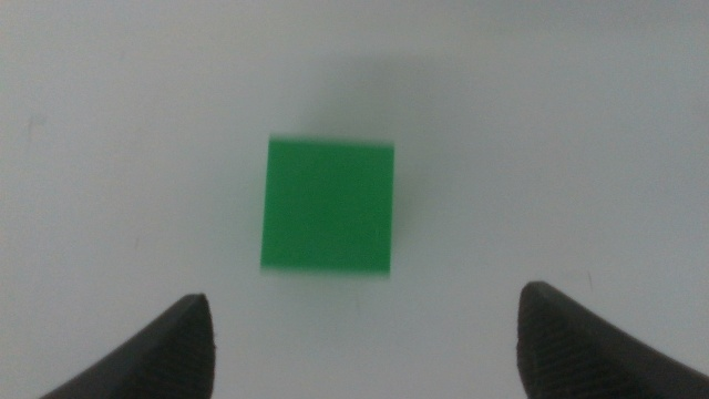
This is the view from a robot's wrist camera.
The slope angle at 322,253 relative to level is 5 degrees.
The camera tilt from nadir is 9 degrees.
